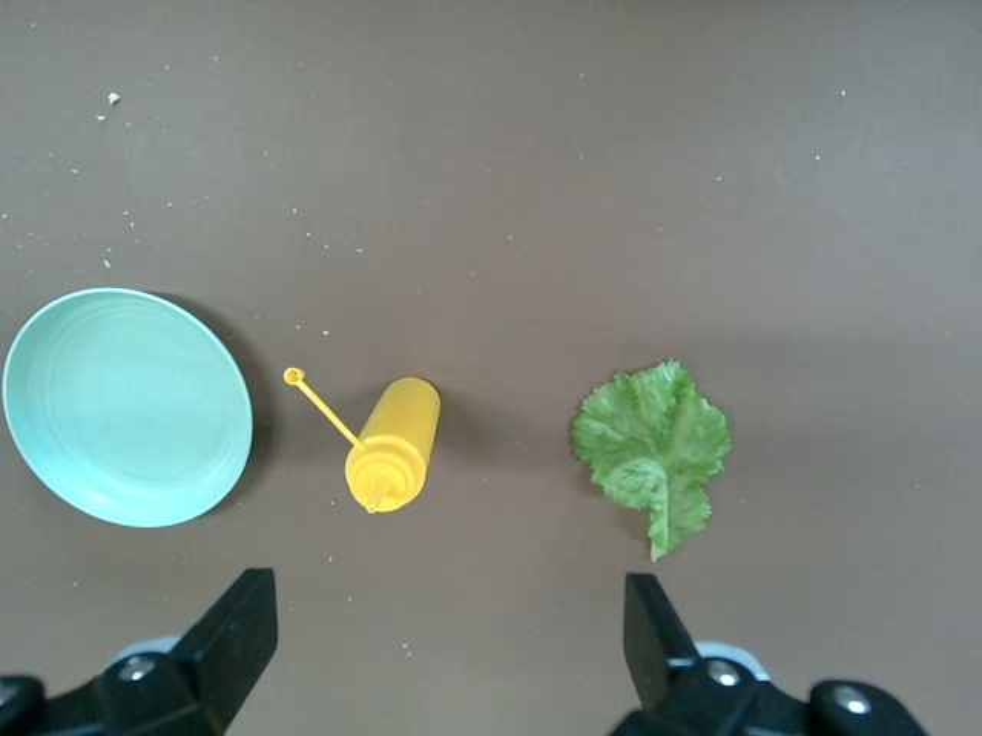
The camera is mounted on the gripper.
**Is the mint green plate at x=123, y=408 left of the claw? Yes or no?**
Yes

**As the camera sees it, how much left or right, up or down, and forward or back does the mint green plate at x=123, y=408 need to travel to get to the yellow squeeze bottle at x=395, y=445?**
Right: 25.0 cm, down: 1.2 cm, back: 14.1 cm

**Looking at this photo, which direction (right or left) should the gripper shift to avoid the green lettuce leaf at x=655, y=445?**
Left

